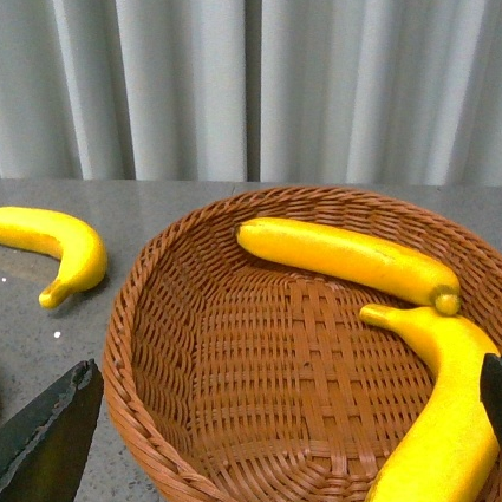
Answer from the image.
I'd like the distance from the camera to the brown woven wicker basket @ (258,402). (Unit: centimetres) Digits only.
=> 28.8
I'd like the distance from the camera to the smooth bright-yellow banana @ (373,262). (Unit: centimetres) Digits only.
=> 36.5
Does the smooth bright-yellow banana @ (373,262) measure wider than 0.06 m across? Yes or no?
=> No.
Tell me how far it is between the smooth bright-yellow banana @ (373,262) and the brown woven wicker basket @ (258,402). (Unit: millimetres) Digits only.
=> 148
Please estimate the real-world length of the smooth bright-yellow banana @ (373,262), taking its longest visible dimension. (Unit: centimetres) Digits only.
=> 18.2
